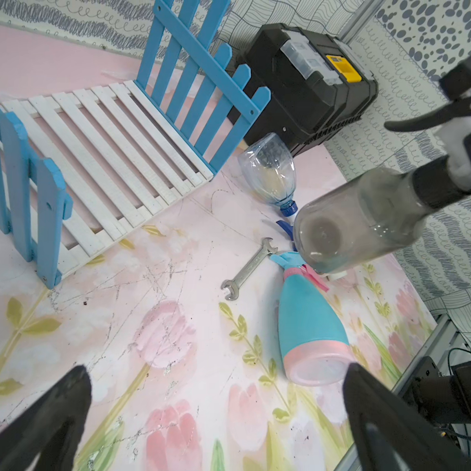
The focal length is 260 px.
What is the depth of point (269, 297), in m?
0.411
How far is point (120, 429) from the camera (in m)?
0.247
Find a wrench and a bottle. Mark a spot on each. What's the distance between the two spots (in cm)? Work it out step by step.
Wrench: pixel (233, 285), depth ≈ 38.0 cm
Bottle: pixel (267, 165), depth ≈ 46.0 cm
Gap in the image plane ≈ 19.0 cm
Depth gap = 46.0 - 38.0 = 8.0 cm
Distance = sqrt(gap in the image plane^2 + depth gap^2) = sqrt(19.0^2 + 8.0^2) = 20.6 cm
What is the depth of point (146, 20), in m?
0.510
